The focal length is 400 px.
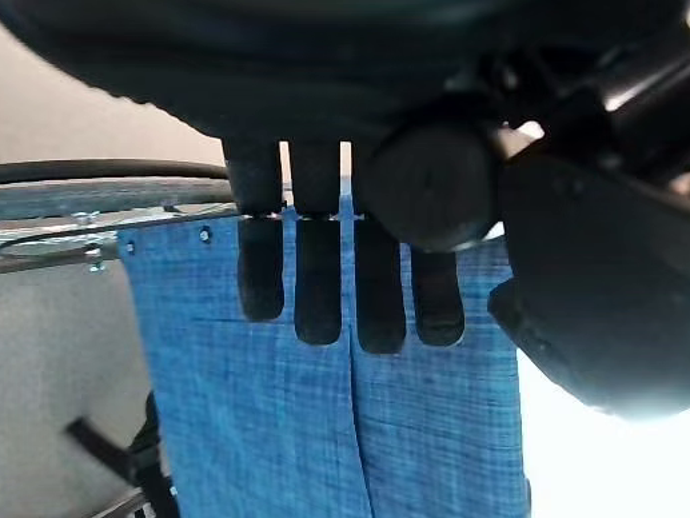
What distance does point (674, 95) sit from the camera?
4.5 centimetres

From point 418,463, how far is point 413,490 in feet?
0.044

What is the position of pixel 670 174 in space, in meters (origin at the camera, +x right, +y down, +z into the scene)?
(0.038, -0.010, 0.046)

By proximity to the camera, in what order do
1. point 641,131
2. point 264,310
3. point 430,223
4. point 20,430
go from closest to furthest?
point 641,131 < point 430,223 < point 264,310 < point 20,430

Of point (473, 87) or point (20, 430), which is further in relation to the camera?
point (20, 430)

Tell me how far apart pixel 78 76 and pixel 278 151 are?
60 mm

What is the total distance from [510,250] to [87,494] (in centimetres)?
86.9

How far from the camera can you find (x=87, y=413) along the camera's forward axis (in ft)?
2.279

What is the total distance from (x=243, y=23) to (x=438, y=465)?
166mm

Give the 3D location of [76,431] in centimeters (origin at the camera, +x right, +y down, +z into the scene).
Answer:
(-45.1, 29.1, 67.9)

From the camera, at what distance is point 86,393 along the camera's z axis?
69.6 cm

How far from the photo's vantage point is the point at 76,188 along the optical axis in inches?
6.46

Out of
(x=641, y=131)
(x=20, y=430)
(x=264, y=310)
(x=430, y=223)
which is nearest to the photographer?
(x=641, y=131)

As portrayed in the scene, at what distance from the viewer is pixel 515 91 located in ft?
0.184

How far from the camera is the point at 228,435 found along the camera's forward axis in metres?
0.226

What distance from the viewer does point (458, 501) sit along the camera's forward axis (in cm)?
15.7

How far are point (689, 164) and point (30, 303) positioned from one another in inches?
32.17

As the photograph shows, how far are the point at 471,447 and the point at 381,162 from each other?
129mm

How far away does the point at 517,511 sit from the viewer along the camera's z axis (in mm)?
148

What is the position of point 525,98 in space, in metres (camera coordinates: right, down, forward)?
(0.025, -0.022, 0.056)

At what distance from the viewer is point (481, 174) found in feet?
0.206

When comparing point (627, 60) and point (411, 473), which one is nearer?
point (627, 60)
